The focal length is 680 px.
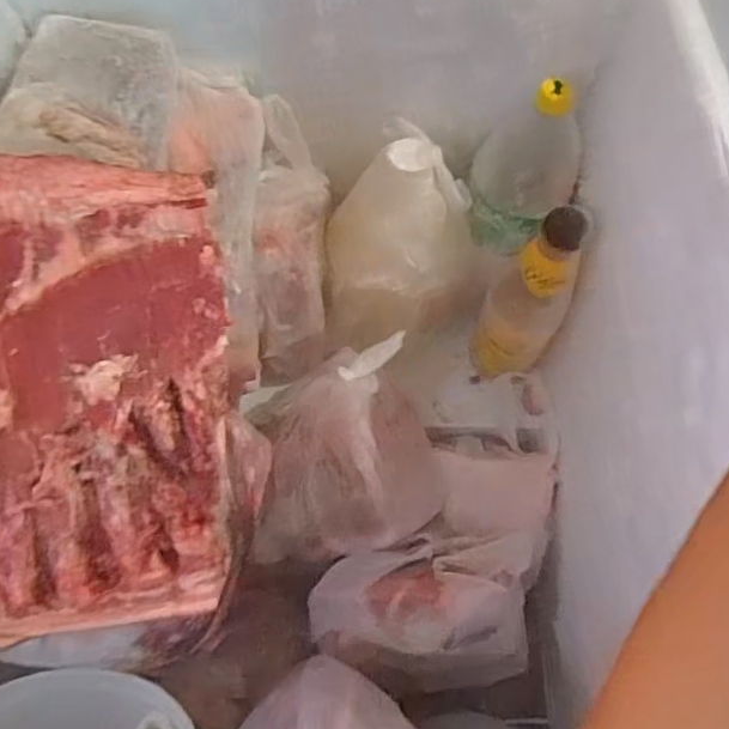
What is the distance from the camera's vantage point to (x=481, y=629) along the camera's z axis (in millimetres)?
609

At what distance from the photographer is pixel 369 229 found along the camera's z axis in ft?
2.226

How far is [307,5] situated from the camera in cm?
55.7

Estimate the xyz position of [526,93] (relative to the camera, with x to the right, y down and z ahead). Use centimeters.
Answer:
(14.7, -24.7, 61.9)

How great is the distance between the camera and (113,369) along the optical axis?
42.6cm

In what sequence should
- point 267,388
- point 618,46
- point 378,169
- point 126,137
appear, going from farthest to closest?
point 267,388, point 378,169, point 618,46, point 126,137

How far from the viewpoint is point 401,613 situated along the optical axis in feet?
1.983

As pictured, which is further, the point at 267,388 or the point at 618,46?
the point at 267,388

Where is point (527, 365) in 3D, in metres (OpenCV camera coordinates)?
(0.185, 0.001, 0.774)

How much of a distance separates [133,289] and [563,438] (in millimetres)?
500

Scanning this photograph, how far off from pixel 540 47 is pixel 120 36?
0.347 meters

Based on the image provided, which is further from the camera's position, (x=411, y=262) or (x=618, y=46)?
(x=411, y=262)

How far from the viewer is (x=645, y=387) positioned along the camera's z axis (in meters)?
0.552

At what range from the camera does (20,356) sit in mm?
419

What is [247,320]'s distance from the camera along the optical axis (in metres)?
0.576

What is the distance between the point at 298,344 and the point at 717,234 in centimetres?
40.5

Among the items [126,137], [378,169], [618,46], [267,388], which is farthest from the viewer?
[267,388]

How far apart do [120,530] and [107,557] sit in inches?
0.76

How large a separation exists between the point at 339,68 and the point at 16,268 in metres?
0.335

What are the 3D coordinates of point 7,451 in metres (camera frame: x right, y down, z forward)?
(-0.216, 0.053, 0.410)

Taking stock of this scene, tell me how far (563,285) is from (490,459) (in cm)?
21.2

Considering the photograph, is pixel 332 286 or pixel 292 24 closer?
pixel 292 24

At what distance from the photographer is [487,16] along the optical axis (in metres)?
0.565
